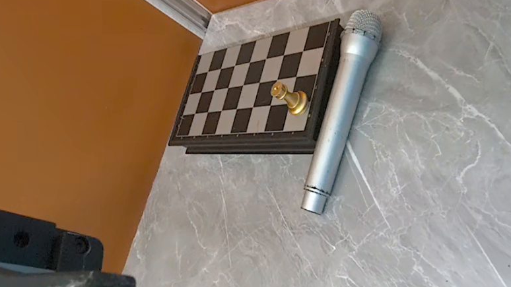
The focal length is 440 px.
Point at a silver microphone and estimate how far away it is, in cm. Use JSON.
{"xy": [359, 43], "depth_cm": 51.8}
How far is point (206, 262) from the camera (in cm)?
62.3
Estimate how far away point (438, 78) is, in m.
0.48
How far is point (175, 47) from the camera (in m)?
0.91
